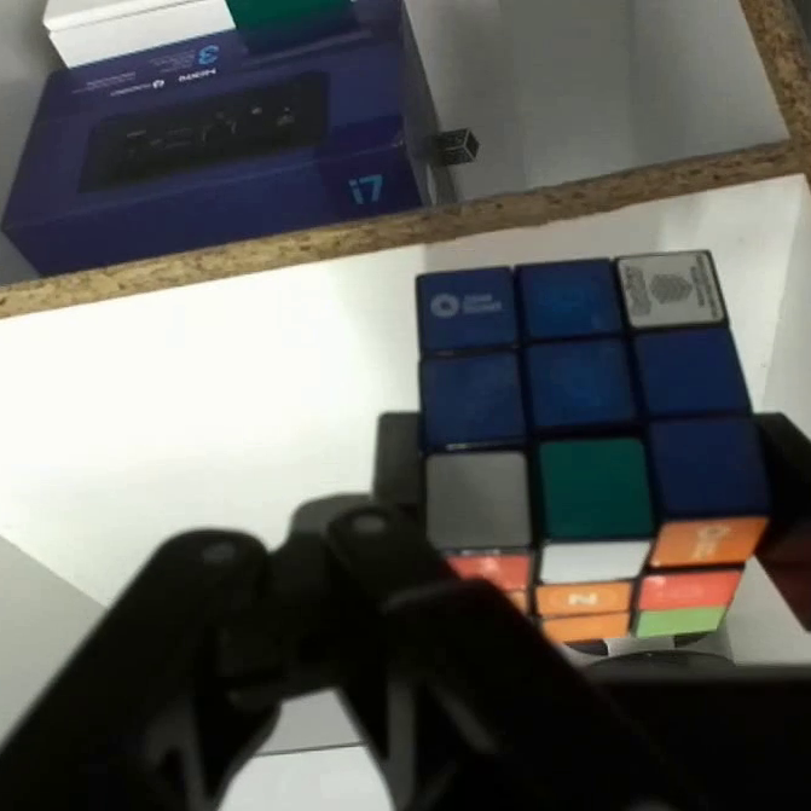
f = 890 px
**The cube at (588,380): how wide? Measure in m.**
0.019

